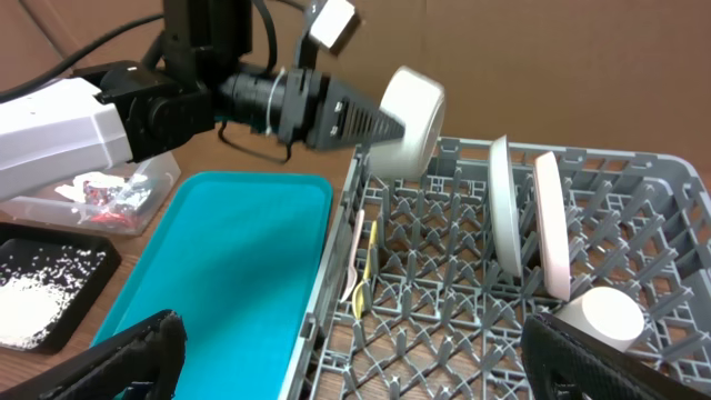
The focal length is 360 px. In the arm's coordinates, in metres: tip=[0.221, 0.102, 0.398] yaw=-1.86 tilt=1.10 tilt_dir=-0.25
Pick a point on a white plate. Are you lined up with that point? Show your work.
White plate: pixel (502, 192)
Spot straight below the gripper: below the image
Gap right in the image ≈ 0.143 m
Gap up in the image ≈ 0.218 m
Image right, in the arm's axes = (cos(yaw), sin(yaw)) = (cos(-1.86), sin(-1.86)) = (-0.285, -0.958)
Image up, in the arm's axes = (-sin(yaw), cos(yaw)) = (0.958, -0.285)
Move = gap right × image right + gap up × image up = 0.143 × (-0.285, -0.958) + 0.218 × (0.958, -0.285) = (0.168, -0.199) m
Goal = tip + move = (0.221, 0.102) + (0.168, -0.199) = (0.389, -0.097) m
Length of the move = √(0.168² + (-0.199)²) = 0.260 m
Lined up (within 0.02 m)? 0.260 ≥ 0.02, so no
